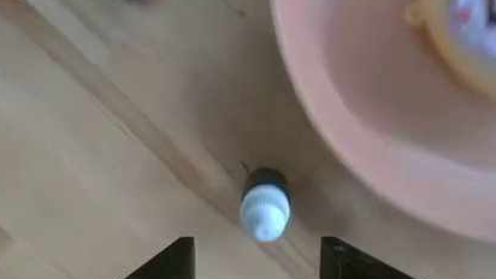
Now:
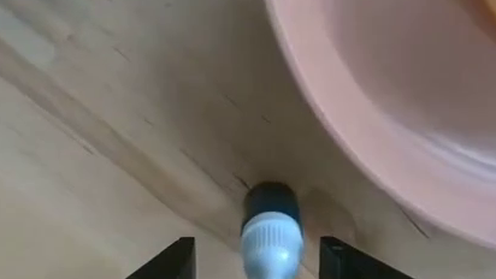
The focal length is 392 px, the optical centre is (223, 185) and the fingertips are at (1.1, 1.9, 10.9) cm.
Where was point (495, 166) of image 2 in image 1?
[445, 166]
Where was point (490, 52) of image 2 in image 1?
[437, 80]
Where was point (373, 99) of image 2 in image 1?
[355, 114]
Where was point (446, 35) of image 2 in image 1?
[405, 64]
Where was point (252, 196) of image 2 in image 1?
[251, 179]
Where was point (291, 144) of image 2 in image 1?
[286, 140]
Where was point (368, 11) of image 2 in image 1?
[350, 43]
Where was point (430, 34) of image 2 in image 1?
[393, 62]
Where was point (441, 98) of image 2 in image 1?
[404, 112]
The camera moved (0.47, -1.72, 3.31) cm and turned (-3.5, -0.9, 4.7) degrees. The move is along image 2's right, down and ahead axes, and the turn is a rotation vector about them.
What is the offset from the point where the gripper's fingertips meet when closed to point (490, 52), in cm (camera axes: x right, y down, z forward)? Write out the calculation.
Same point in image 1: (437, 80)
Lens distortion: small
With the camera's turn undone = (437, 80) rotated by (3.5, 0.9, -4.7) degrees = (439, 35)
Disparity in x = 439 - 490 = -51 px
Pixels from centre = 439 - 223 = 216 px
Depth = (focal length × move right - pixels from centre × move ahead) / disparity = (392 × 0.47 - 216 × 3.31) / (-51) = (184.24 - 714.96) / (-51) = -530.72 / (-51) = 10.4 cm
Right of the camera = (x - centre x) × depth / focal length = (490 - 223) × 10.4 / 392 = 7.1 cm
Down from the camera = (y - centre y) × depth / focal length = (52 - 185) × 10.4 / 392 = -3.5 cm
Offset = (right, down, depth) - fingertips = (7.1, -3.5, 10.4) - (1.1, 1.9, 10.9) = (6.0, -5.4, -0.5) cm
Between the fingers? no
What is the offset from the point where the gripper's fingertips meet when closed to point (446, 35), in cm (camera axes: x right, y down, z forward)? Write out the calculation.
Same point in image 1: (405, 64)
Lens distortion: small
With the camera's turn undone = (405, 64) rotated by (3.5, 0.9, -4.7) degrees = (405, 21)
Disparity in x = 405 - 446 = -41 px
Pixels from centre = 405 - 223 = 182 px
Depth = (focal length × move right - pixels from centre × move ahead) / disparity = (392 × 0.47 - 182 × 3.31) / (-41) = (184.24 - 602.42) / (-41) = -418.18 / (-41) = 10.2 cm
Right of the camera = (x - centre x) × depth / focal length = (446 - 223) × 10.2 / 392 = 5.8 cm
Down from the camera = (y - centre y) × depth / focal length = (35 - 185) × 10.2 / 392 = -3.9 cm
Offset = (right, down, depth) - fingertips = (5.8, -3.9, 10.2) - (1.1, 1.9, 10.9) = (4.7, -5.8, -0.7) cm
Between the fingers? no
